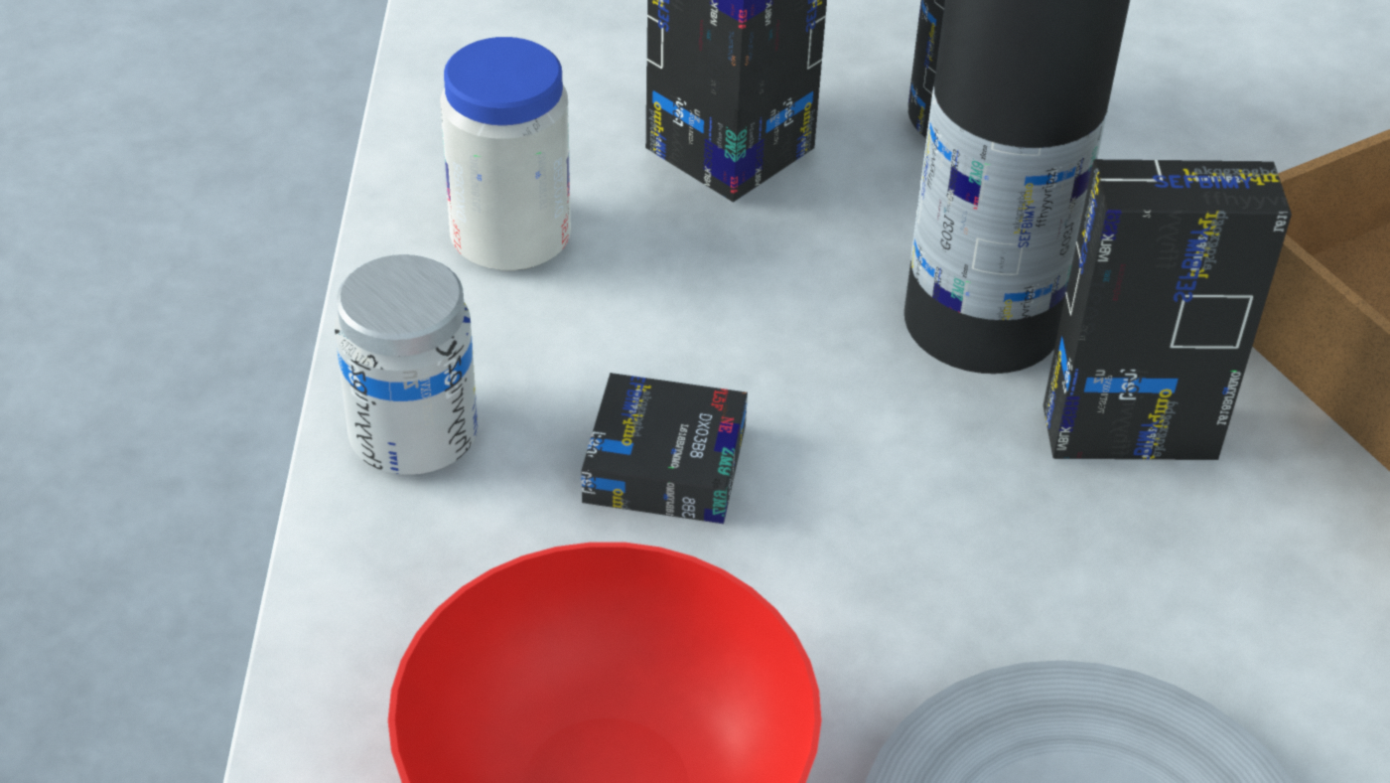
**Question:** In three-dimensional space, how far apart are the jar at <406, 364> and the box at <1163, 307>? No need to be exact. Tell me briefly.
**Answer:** Estimated: 37 centimeters.

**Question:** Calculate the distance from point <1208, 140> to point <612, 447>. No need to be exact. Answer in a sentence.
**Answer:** They're about 47 centimeters apart.

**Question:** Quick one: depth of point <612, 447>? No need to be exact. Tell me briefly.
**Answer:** Somewhere near 104 centimeters.

